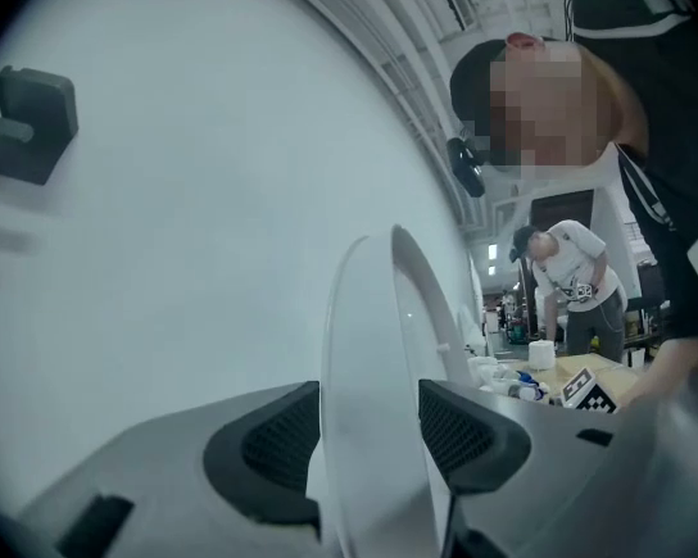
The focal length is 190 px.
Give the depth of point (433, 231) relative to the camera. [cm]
138.9 centimetres
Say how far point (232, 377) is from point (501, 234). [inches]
183.2 inches
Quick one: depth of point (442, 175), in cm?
199.9 centimetres
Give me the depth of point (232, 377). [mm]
252 millimetres
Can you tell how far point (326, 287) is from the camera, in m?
0.444 metres
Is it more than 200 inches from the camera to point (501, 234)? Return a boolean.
false
